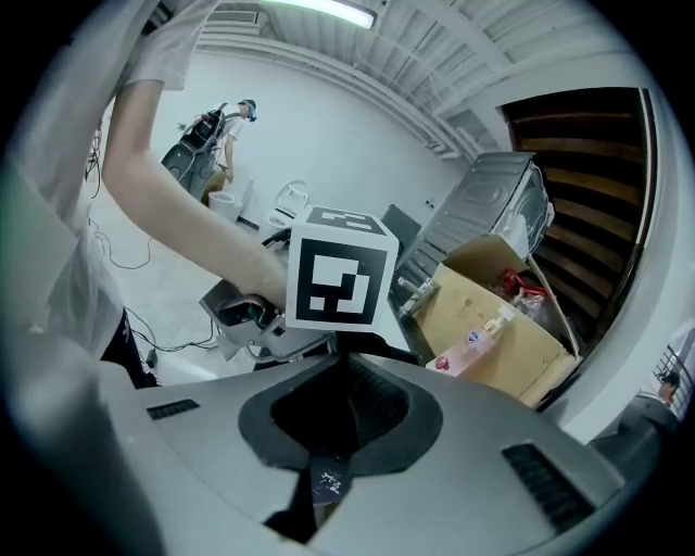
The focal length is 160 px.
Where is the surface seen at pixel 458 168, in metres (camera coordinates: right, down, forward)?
(1.886, -1.765, 2.191)

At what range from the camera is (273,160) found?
75.85 inches

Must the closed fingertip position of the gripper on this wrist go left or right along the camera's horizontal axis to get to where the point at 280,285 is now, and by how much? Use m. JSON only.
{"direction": "left", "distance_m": 0.048}

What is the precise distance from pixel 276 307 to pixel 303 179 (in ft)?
8.032

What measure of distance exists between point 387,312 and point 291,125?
2.665 metres

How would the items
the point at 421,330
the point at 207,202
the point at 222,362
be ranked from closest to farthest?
the point at 421,330
the point at 222,362
the point at 207,202

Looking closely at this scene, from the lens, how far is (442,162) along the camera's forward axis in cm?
214.7

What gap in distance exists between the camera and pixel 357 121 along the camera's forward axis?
6.020 feet

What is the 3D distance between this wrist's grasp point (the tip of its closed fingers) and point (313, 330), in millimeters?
21

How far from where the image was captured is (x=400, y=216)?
7.790 ft

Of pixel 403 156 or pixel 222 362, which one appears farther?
pixel 403 156

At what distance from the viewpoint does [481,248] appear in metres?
0.518

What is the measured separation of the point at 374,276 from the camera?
0.098 metres

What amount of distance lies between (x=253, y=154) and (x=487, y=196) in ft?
8.950

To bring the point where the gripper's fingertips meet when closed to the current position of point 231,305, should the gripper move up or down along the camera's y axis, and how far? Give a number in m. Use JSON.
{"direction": "up", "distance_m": 0.024}

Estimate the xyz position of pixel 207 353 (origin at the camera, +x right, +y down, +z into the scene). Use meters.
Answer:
(-0.851, 0.493, 0.755)

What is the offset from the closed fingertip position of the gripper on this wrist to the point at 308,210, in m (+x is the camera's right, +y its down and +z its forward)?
(-0.022, -0.099, 0.008)

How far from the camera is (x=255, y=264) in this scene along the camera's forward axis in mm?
124

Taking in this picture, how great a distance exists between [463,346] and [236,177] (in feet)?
9.702

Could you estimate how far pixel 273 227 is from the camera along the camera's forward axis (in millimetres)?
1856

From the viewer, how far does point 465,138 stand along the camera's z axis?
4.615 feet

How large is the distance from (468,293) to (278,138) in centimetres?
273.7

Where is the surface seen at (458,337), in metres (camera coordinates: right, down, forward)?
(0.331, 0.193, 0.415)

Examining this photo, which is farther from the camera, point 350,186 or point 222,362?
point 350,186

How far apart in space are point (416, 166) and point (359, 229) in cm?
283.9

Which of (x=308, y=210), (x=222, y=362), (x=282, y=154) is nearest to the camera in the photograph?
(x=308, y=210)
